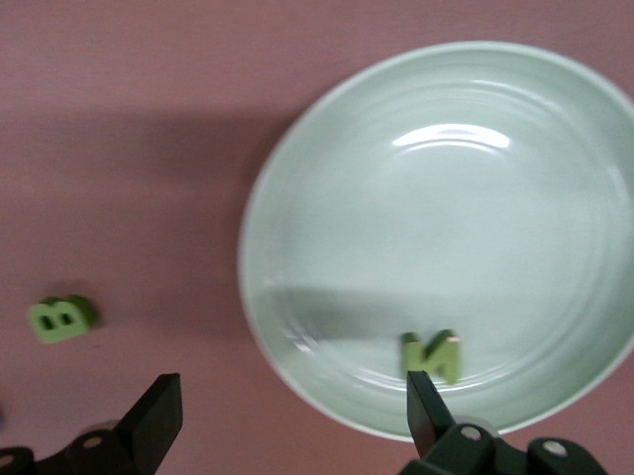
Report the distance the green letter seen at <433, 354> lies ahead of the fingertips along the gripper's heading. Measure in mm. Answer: around 43 mm
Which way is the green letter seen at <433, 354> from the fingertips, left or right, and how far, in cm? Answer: right by 7.3 cm
